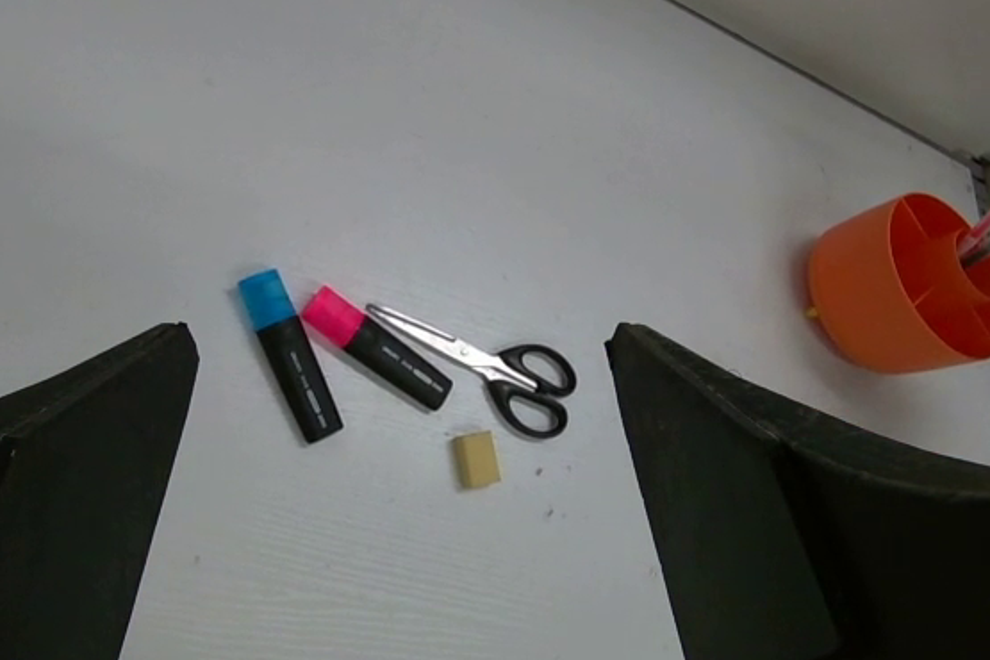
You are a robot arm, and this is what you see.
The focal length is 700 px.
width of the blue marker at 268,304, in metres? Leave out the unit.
0.025

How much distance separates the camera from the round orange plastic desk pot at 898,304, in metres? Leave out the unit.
0.541

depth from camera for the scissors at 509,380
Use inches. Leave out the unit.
18.6

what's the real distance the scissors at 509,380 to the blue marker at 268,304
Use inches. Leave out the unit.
6.7

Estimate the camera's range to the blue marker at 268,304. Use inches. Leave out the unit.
16.1

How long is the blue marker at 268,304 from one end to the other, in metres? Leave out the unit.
0.102

